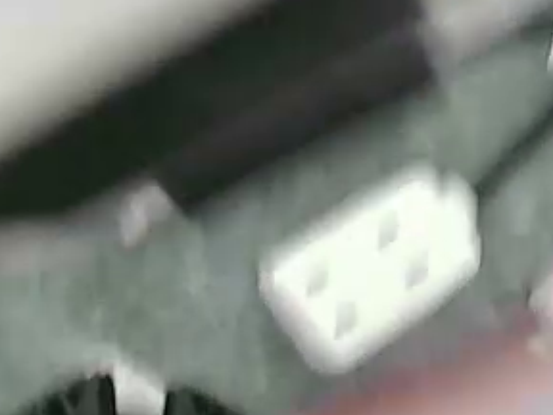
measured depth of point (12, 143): 21.5 cm.
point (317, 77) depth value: 23.3 cm.
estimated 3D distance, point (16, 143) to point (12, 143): 0.1 cm.
